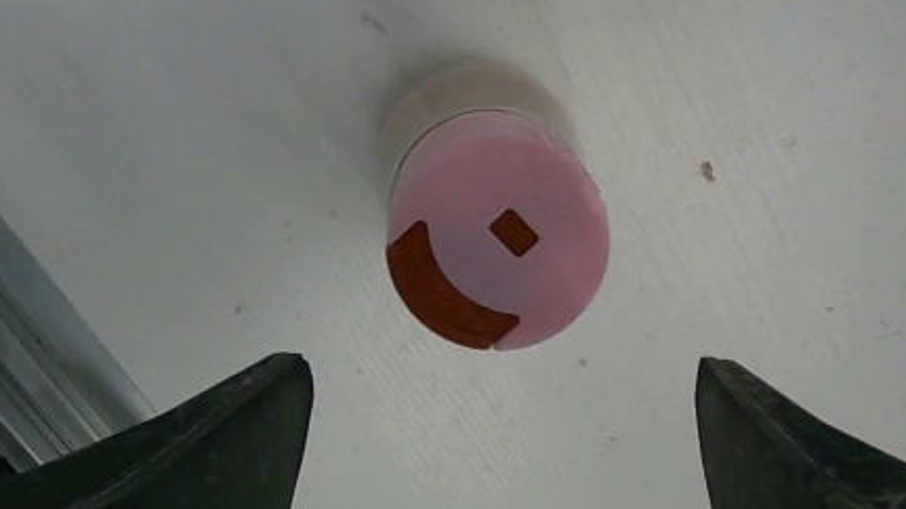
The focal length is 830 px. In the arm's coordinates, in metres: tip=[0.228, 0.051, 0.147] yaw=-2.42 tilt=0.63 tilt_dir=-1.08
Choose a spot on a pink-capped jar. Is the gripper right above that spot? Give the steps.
Pink-capped jar: pixel (499, 234)
Spot straight below the gripper: (484, 327)
Error right in the image ≈ 0.003 m
Error up in the image ≈ 0.020 m
Image right, in the arm's axes = (cos(yaw), sin(yaw)) = (cos(-2.42), sin(-2.42)) = (-0.751, -0.661)
Image up, in the arm's axes = (-sin(yaw), cos(yaw)) = (0.661, -0.751)
Move = error right * image right + error up * image up = 0.003 * (-0.751, -0.661) + 0.020 * (0.661, -0.751) = (0.011, -0.017) m
Target = tip + move = (0.228, 0.051) + (0.011, -0.017) = (0.239, 0.034) m
Distance to move = sqrt(0.011^2 + (-0.017)^2) = 0.02025 m
Lined up (within 0.02 m)? 0.02025 >= 0.02, so no
